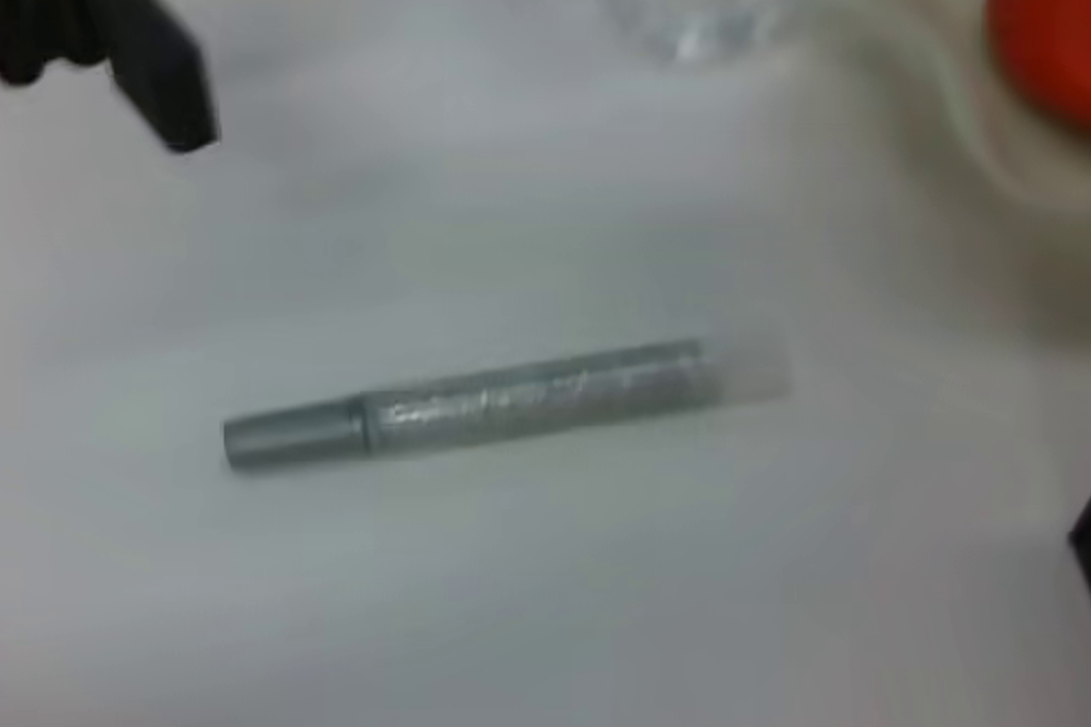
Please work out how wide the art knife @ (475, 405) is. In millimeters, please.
Around 16mm.

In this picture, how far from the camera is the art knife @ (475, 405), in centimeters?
Around 30.2cm.

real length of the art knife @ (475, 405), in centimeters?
Around 13.1cm.

